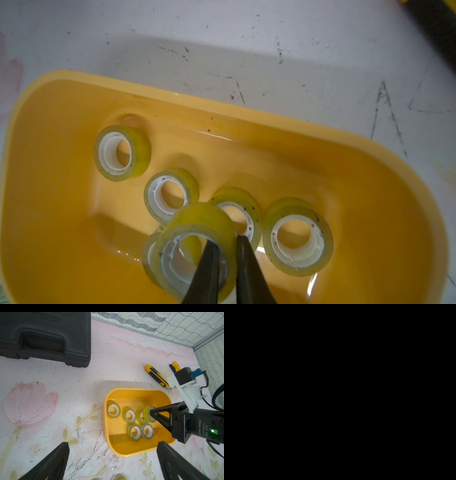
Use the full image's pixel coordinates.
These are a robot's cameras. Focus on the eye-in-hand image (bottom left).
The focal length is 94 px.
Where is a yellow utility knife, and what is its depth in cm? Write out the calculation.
Pixel: (156, 376)
Opposite edges: (145, 365), (168, 387)
Size in the image = sqrt((168 - 145)**2 + (387 - 365)**2) = 32 px
Physical size ~ 13.7 cm
Distance from the camera = focal length * physical size / size in the image = 94 * 13.7 / 32 = 40.2 cm
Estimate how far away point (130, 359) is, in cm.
40.5
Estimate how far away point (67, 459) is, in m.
0.093
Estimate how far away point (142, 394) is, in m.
0.325
